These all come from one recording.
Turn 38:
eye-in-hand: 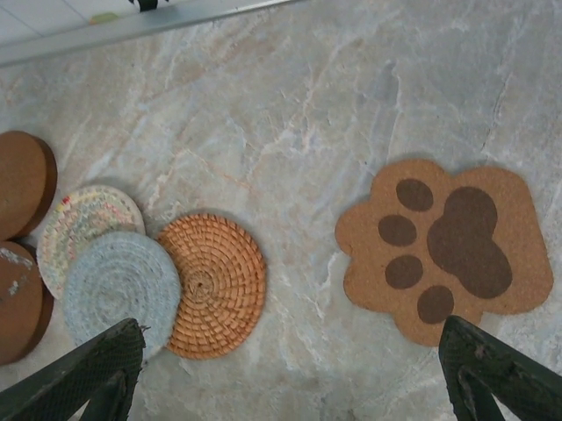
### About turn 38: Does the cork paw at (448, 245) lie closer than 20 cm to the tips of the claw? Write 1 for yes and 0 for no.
1

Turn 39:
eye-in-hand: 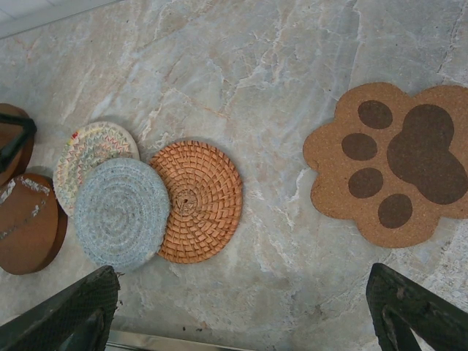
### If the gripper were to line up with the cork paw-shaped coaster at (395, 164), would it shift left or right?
Going by the photo, right.

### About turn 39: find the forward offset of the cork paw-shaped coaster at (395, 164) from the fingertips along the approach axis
11.3 cm in the pointing direction.

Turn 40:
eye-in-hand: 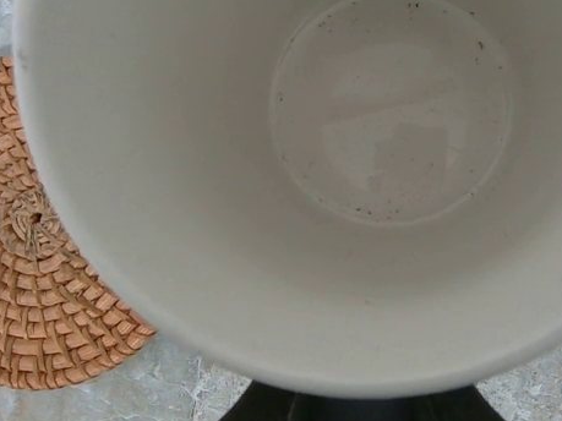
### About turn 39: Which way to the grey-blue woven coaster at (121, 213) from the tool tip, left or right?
I'd say left.

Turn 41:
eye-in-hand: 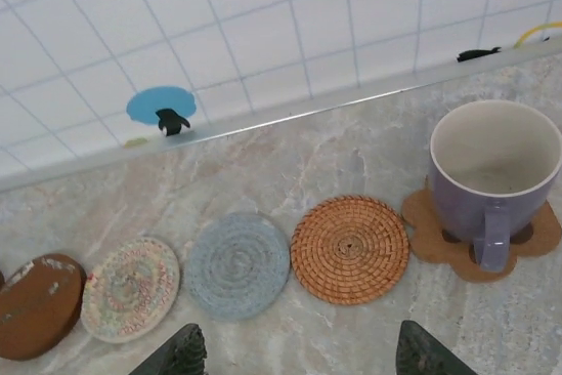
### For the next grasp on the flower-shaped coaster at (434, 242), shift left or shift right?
The flower-shaped coaster at (434, 242)? right.

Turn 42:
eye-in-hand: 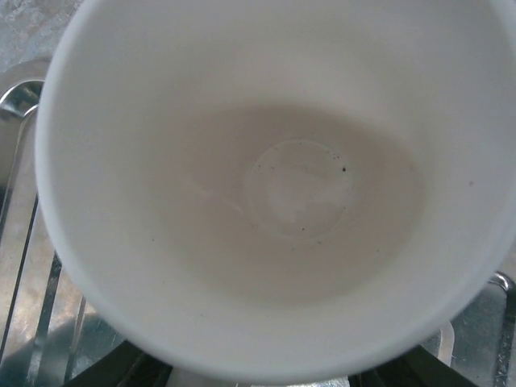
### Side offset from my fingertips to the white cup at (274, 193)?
From here, 0.3 cm right.

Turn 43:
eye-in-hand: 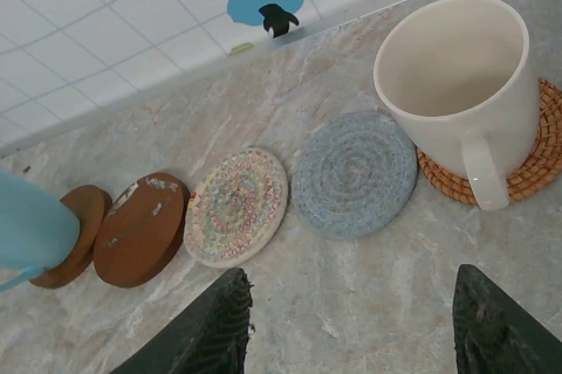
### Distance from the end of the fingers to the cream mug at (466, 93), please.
The fingertips are 23.1 cm from the cream mug at (466, 93).

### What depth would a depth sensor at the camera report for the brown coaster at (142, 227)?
It's about 42.1 cm away.

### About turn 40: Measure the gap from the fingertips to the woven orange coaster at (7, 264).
approx 12.4 cm

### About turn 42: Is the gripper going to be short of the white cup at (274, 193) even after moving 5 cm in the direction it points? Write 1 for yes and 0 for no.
1

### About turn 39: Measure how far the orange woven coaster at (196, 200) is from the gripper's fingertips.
About 15.6 cm from the orange woven coaster at (196, 200).

